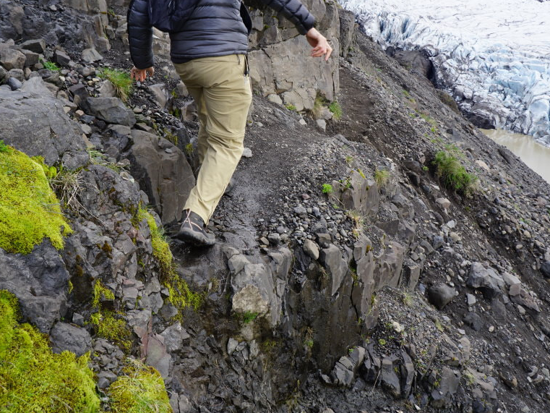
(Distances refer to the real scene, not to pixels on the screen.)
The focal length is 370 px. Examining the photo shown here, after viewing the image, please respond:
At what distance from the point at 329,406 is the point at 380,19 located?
28.9 meters

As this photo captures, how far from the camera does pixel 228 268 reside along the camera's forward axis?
359cm

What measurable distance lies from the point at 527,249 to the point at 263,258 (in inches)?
318

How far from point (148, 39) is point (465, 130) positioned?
1525cm

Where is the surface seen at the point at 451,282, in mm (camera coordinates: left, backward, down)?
(-3397, -7224, 1462)

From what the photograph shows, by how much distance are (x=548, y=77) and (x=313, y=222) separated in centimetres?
2749

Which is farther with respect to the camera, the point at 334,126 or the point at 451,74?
the point at 451,74

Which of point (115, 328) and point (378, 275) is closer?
point (115, 328)

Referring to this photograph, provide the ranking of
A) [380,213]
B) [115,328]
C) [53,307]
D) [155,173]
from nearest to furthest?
[53,307] < [115,328] < [155,173] < [380,213]

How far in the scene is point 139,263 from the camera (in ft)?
9.60

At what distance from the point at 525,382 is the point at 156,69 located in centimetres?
792

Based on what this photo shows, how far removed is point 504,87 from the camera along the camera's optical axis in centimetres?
2483

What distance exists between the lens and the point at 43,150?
8.60ft

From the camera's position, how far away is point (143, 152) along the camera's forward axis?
3996mm

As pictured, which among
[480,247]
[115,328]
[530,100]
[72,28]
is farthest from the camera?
[530,100]

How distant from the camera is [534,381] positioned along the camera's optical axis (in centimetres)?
632

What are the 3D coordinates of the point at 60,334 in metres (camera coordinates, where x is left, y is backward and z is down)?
(1.11, -1.91, 0.66)

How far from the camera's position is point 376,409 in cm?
456

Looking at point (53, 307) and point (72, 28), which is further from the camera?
point (72, 28)

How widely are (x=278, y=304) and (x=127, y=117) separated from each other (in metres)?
2.71

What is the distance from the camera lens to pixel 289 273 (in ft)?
13.8

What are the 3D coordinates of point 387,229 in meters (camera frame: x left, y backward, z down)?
(-2.10, -7.01, 0.43)

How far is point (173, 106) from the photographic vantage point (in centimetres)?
549
